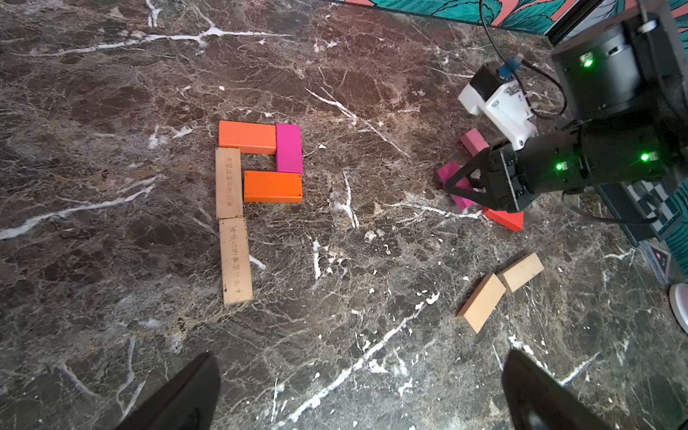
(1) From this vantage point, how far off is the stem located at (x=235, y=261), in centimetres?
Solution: Estimated at 28.2 cm.
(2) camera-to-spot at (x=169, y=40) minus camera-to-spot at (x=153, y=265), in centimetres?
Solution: The spot at (x=169, y=40) sits 8.0 cm further back.
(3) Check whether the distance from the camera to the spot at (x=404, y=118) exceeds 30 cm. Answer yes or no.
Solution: yes
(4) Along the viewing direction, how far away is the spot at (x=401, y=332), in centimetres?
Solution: Somewhere near 32.2 cm.
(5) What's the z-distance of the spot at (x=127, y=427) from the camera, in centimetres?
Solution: Around 7.0 cm.
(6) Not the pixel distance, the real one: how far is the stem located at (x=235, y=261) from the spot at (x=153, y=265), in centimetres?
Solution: Best guess: 7.0 cm.
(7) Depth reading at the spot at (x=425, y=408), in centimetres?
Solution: Roughly 30.4 cm from the viewpoint.
